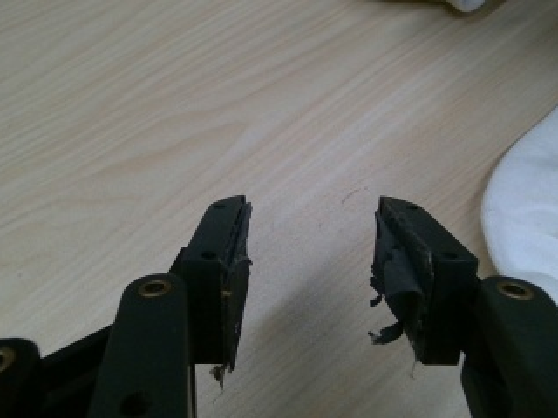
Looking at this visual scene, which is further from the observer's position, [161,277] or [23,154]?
[23,154]

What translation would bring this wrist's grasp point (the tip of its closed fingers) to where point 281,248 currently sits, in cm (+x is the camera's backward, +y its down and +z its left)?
(-2.4, 0.7, 0.9)

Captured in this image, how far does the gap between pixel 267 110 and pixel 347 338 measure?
0.347 ft

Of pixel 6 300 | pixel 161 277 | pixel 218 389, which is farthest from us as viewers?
pixel 6 300

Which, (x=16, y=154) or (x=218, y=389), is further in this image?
(x=16, y=154)

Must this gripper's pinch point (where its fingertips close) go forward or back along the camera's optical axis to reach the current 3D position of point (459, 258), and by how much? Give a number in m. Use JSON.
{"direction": "back", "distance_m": 0.043}

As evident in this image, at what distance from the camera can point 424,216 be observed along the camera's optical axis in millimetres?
88

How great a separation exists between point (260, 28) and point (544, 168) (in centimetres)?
15.3

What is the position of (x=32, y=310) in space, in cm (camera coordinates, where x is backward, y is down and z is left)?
(-13.3, 3.6, 8.7)

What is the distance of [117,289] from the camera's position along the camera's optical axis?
0.134 meters

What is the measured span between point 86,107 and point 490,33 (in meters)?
0.206

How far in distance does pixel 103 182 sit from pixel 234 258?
0.351 feet

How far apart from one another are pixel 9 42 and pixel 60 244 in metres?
0.156

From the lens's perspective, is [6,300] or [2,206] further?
[2,206]

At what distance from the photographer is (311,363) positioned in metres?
0.116

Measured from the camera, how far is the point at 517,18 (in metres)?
0.194

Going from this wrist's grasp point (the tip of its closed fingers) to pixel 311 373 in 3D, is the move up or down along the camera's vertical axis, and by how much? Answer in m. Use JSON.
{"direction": "down", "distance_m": 0.043}

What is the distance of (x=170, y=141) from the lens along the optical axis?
0.169m

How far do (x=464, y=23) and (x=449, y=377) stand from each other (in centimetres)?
17.5

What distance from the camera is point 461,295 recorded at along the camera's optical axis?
7.0cm

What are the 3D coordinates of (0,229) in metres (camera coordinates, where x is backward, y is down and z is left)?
(-0.153, 0.008, 0.113)

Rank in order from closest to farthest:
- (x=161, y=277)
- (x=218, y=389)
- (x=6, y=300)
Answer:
(x=161, y=277) → (x=218, y=389) → (x=6, y=300)

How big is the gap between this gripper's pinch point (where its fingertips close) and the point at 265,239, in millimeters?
31

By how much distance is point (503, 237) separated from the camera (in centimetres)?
12.4

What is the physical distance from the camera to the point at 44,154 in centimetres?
17.3

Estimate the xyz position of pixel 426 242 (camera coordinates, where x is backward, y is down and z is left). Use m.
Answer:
(-0.075, 0.007, -0.029)

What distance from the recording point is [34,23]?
232 millimetres
